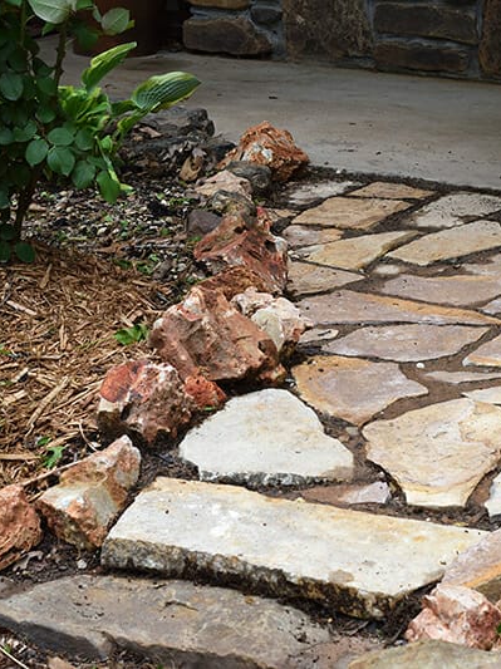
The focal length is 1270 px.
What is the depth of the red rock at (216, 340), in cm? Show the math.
Edges: (185, 296), (275, 379)
Physical size ≈ 30.4 cm
Apparent size = √((275 − 185)² + (379 − 296)²) = 122 px
Distance = focal length × physical size / apparent size = 1270 × 30.4 / 122 = 316.5 cm
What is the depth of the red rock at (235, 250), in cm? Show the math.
Edges: (193, 251), (288, 251)
Physical size ≈ 29.0 cm
Apparent size = 288 − 193 = 95 px
Distance = focal length × physical size / apparent size = 1270 × 29.0 / 95 = 387.7 cm
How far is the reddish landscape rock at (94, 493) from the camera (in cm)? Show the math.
Edges: (139, 450), (56, 536)
Physical size ≈ 25.1 cm
Apparent size = √((139 − 56)² + (536 − 450)²) = 120 px
Distance = focal length × physical size / apparent size = 1270 × 25.1 / 120 = 265.6 cm
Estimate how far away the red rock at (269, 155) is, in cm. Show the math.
Edges: (236, 143), (308, 163)
Physical size ≈ 29.8 cm
Apparent size = √((308 − 236)² + (163 − 143)²) = 75 px
Distance = focal length × physical size / apparent size = 1270 × 29.8 / 75 = 504.6 cm
